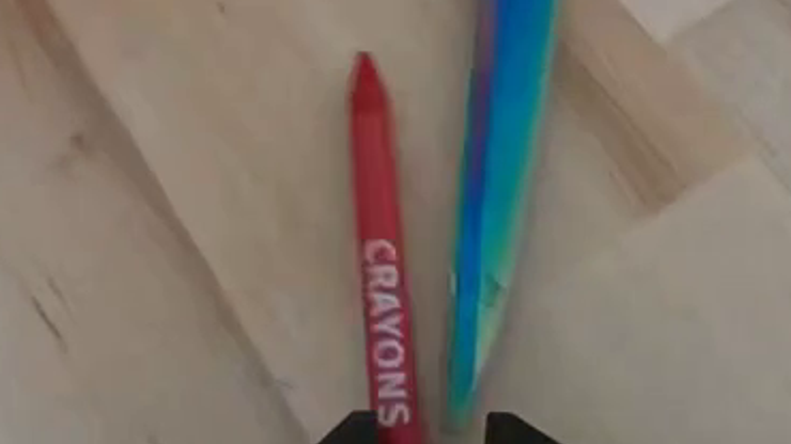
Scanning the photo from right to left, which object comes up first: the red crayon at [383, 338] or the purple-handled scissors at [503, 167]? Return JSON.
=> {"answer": "the purple-handled scissors"}
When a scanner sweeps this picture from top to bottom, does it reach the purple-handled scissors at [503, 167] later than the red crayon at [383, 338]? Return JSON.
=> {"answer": "no"}
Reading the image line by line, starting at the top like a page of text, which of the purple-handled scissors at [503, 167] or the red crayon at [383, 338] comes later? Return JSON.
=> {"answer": "the red crayon"}
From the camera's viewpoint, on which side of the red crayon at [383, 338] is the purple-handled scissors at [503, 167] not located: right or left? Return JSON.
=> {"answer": "left"}
